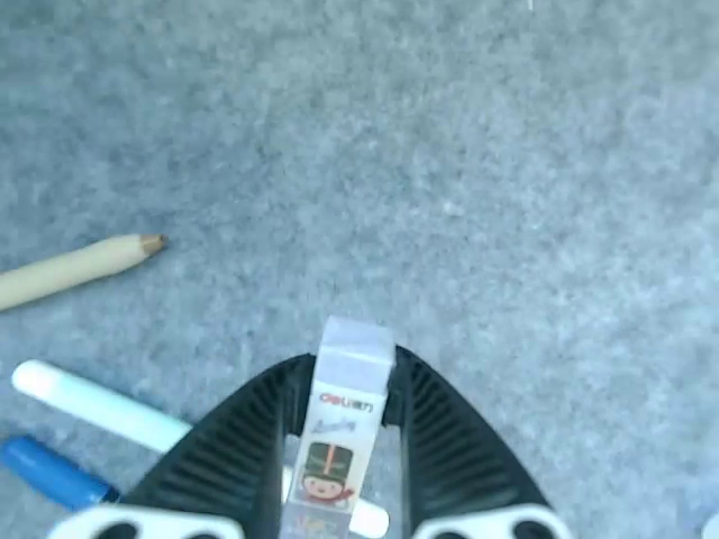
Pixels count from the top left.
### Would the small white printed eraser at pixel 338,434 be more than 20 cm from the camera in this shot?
No.

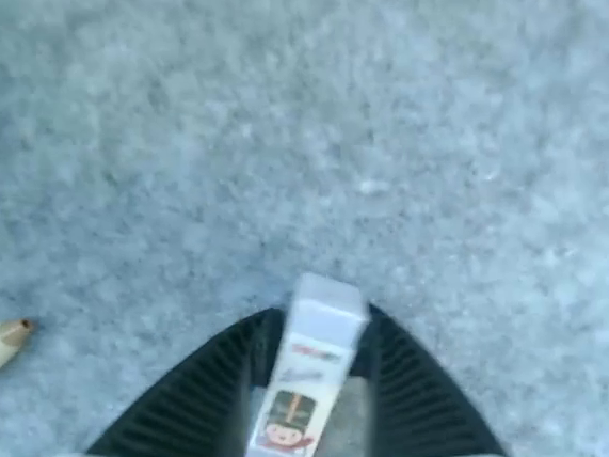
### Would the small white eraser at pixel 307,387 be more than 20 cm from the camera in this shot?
No.

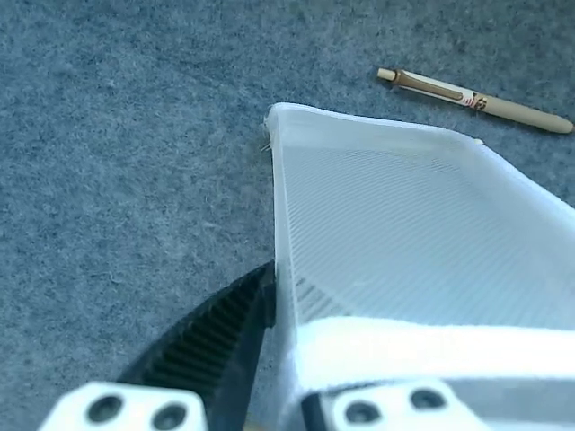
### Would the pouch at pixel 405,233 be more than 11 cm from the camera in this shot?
Yes.

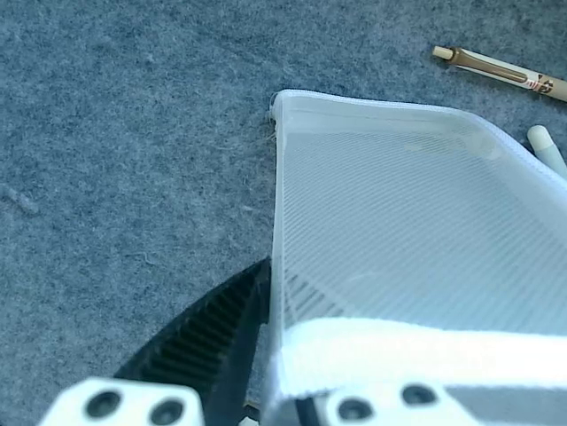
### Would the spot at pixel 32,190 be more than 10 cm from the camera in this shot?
Yes.

